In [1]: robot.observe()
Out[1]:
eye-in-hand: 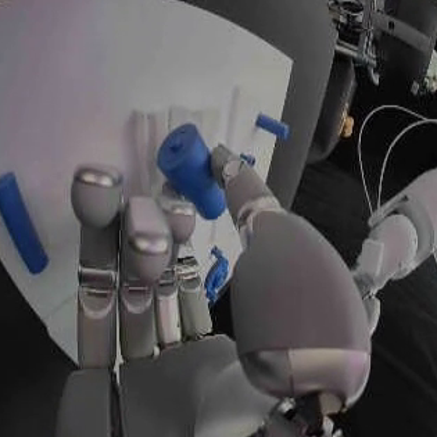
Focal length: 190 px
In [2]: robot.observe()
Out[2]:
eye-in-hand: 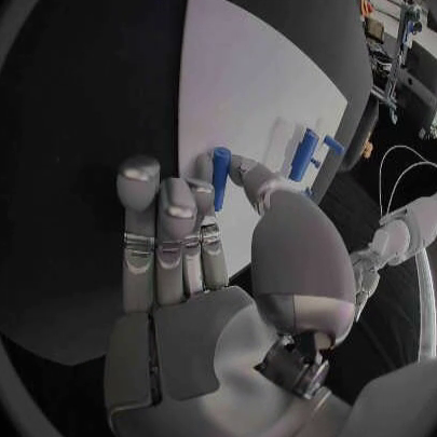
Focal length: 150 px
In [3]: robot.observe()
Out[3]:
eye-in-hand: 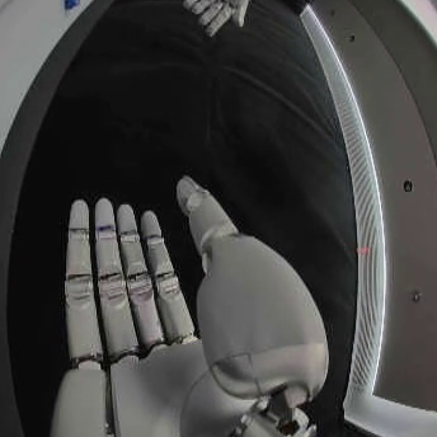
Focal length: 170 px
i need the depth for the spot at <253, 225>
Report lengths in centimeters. 77.9 cm
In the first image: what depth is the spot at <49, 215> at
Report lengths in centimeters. 8.9 cm
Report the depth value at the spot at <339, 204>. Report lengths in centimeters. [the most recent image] 109.6 cm
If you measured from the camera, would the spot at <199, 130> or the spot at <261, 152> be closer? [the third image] the spot at <199, 130>
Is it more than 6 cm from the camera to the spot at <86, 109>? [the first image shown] yes
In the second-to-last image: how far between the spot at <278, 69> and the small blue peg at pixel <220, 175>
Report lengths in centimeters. 10.1 cm
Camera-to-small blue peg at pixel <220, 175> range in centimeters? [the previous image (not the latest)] 12.4 cm
